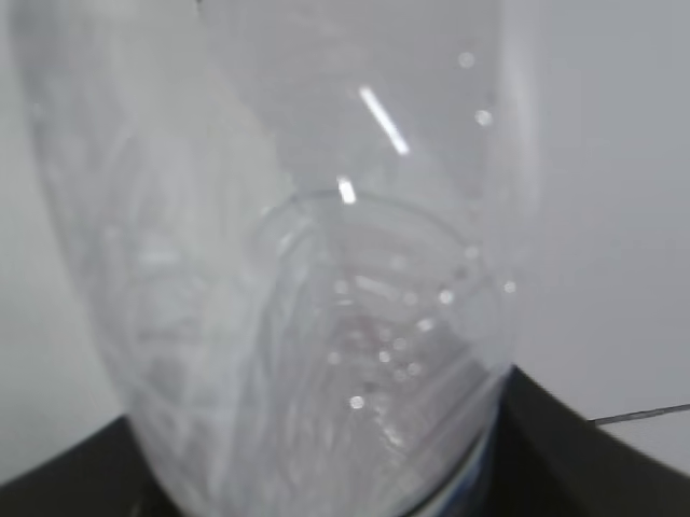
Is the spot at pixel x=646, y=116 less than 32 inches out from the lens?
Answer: Yes
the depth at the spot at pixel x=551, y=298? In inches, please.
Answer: 13.7 inches
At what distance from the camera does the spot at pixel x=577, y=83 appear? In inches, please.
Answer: 13.2 inches
